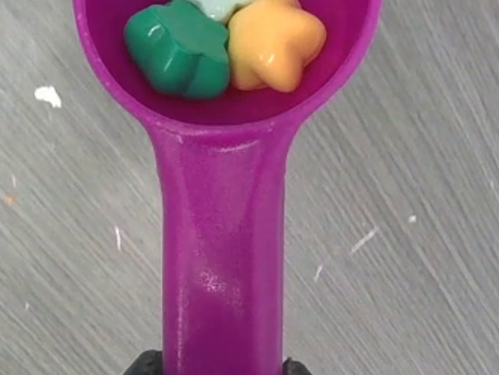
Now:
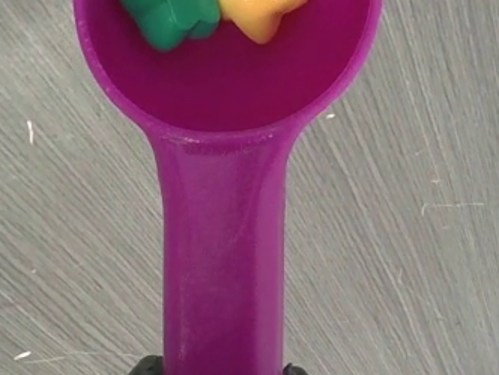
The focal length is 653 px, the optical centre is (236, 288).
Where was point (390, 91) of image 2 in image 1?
[473, 192]
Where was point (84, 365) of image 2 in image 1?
out of view
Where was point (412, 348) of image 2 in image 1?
out of view
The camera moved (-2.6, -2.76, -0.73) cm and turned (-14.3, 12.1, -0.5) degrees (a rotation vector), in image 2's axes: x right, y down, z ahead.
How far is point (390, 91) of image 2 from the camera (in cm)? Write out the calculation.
In image 1: (473, 192)
Lens distortion: small
With the camera's turn undone = (473, 192) rotated by (14.3, -12.1, 0.5) degrees = (338, 27)
Shift in y = 27 − 91 = -64 px
Pixels from centre = 27 − 288 = -261 px
Depth = (focal length × move down − pixels from centre × move ahead) ÷ shift = (653 × (-2.76) − (-261) × (-0.73)) ÷ (-64) = (-1802.28 − 190.53) ÷ (-64) = -1992.81 ÷ (-64) = 31.1 cm
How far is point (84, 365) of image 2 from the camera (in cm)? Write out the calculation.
In image 1: out of view, so can't triangulate
Depth ≈ 35.5 cm
